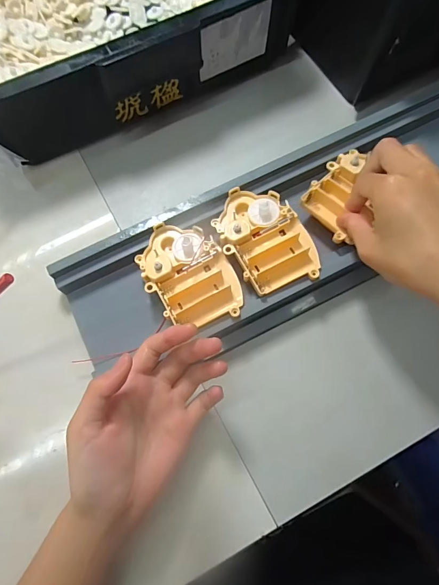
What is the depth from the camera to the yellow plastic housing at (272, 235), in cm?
32.3
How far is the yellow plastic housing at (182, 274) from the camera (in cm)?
31.5
